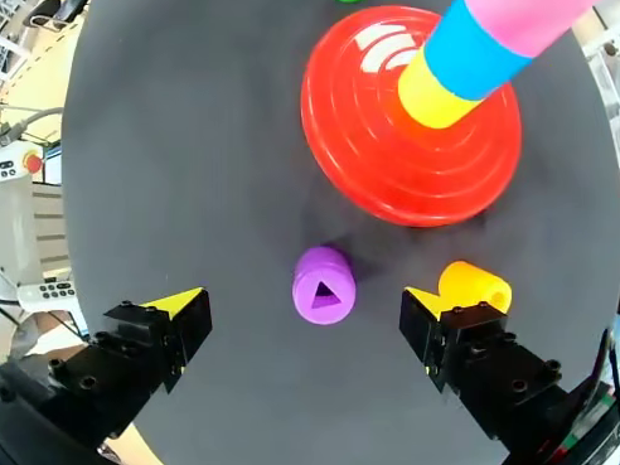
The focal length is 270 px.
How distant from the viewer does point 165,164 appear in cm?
18.1

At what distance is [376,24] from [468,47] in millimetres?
106

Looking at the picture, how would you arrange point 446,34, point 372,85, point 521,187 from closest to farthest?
point 446,34 → point 372,85 → point 521,187

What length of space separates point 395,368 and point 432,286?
7.3cm

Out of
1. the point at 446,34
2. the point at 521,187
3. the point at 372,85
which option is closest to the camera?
the point at 446,34

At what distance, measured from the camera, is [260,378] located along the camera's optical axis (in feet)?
0.632

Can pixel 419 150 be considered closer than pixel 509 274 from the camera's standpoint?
Yes

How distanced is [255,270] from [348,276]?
79mm

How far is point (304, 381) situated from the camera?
0.626ft

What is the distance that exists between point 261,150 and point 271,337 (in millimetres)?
136

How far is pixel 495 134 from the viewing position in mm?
143

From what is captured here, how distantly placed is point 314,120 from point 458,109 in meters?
0.084

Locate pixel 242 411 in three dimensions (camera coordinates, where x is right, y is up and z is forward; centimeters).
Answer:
(-6.1, -16.6, 19.8)

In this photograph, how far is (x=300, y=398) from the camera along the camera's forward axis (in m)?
0.193

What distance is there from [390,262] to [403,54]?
0.144m

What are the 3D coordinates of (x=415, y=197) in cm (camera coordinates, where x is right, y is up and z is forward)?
(6.3, 2.0, 15.1)

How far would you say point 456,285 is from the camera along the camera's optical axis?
15.2 cm

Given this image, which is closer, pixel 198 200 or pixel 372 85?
pixel 372 85

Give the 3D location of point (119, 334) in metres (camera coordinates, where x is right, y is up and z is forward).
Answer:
(-0.062, -0.036, 0.067)

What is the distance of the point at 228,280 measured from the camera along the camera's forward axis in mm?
186

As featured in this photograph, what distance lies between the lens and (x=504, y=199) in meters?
0.170

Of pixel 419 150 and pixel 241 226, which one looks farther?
pixel 241 226

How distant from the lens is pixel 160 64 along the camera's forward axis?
17.3cm
